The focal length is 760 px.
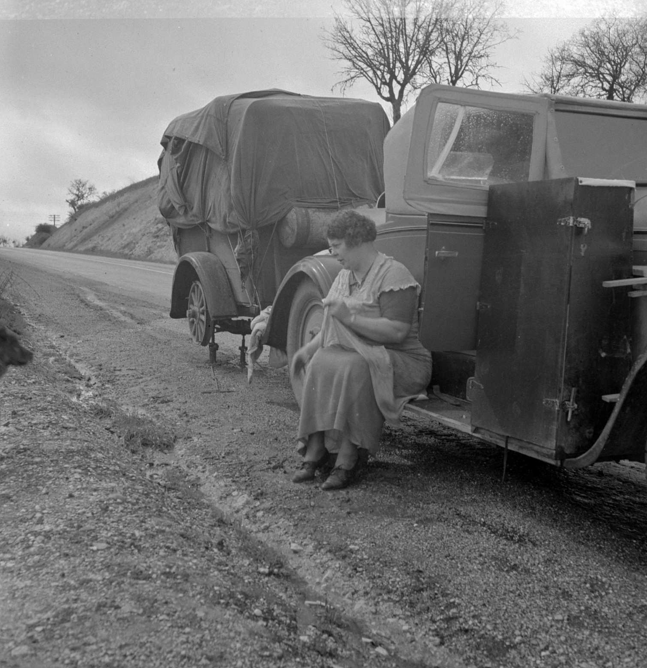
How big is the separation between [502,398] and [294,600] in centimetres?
149

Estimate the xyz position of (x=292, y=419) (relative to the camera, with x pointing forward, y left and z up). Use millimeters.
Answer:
(6014, 247, -676)

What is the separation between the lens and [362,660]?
8.85ft

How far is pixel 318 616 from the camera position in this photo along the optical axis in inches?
118

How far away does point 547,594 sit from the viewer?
3.12 m

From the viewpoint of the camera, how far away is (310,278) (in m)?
5.82

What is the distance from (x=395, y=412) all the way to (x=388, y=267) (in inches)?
34.0

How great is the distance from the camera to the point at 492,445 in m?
5.30

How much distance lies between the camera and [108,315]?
40.1 feet

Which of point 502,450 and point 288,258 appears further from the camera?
point 288,258

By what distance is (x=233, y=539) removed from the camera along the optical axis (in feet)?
12.1

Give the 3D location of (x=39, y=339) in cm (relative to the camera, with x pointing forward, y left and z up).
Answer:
(976, 366, -7)

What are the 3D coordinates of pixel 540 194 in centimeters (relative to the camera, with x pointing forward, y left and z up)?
(361, -103, 66)

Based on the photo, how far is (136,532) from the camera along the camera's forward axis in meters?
3.45

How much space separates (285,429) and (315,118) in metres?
3.32

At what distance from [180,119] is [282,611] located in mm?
6481

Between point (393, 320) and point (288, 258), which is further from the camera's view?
point (288, 258)

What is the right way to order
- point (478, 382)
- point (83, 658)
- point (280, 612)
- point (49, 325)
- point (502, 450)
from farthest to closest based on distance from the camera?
point (49, 325) → point (502, 450) → point (478, 382) → point (280, 612) → point (83, 658)

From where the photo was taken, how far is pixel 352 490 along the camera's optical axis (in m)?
4.39

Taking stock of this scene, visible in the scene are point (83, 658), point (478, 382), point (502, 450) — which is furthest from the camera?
point (502, 450)

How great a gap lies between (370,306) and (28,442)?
2289mm

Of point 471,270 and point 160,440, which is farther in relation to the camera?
point 160,440

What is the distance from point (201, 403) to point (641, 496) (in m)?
3.64
